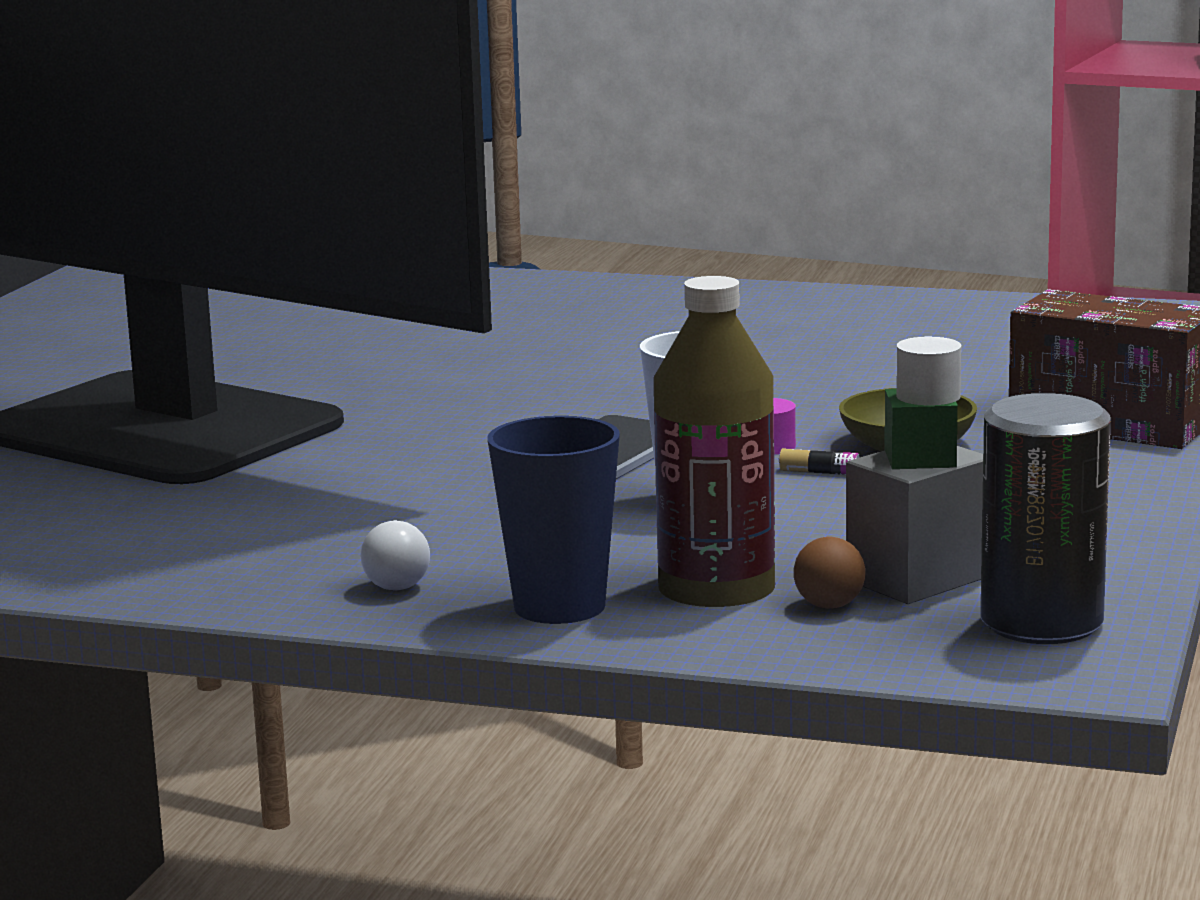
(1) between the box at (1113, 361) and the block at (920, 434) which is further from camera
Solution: The box.
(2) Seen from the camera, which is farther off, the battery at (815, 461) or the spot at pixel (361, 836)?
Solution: The spot at pixel (361, 836).
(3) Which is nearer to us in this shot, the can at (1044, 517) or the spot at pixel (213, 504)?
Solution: The can at (1044, 517).
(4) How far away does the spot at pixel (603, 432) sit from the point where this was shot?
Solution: 1.41 m.
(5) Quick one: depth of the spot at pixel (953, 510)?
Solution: 1.41 m.
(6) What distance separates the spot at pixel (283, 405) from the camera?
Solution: 1.78 m.
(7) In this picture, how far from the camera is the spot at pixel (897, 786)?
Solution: 2.62 m.
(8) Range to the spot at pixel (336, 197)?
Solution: 1.60 m.
